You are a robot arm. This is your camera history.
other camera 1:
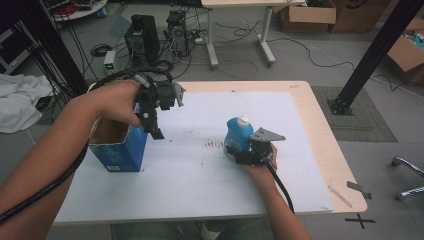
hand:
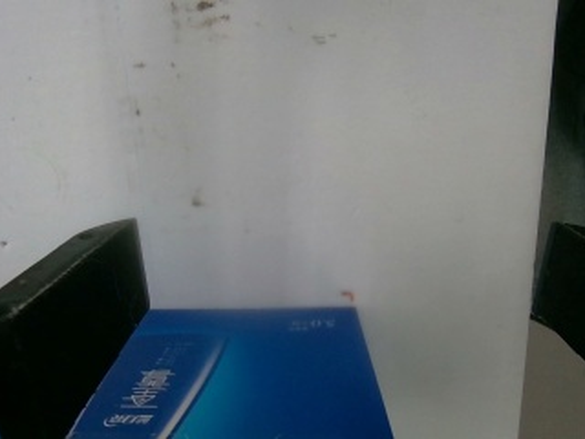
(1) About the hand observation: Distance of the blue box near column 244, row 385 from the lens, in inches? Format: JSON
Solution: {"estimate_in": 8.5}
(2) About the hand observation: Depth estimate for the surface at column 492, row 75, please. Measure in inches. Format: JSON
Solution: {"estimate_in": 10.8}
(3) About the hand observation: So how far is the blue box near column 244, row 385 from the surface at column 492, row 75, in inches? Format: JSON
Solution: {"estimate_in": 10.2}
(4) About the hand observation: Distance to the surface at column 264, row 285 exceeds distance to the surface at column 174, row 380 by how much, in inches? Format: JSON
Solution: {"estimate_in": 3.6}
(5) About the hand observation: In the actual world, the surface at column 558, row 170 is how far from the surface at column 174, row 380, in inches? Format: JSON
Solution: {"estimate_in": 15.4}
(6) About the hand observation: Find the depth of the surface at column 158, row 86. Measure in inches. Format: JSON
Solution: {"estimate_in": 11.0}
